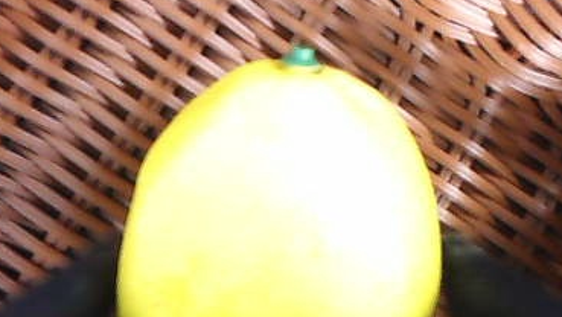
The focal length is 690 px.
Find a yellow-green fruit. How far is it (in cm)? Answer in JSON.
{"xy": [277, 278], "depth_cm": 10.4}
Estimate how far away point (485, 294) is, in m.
0.109
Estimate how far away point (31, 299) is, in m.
0.101
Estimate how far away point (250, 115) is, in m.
0.109
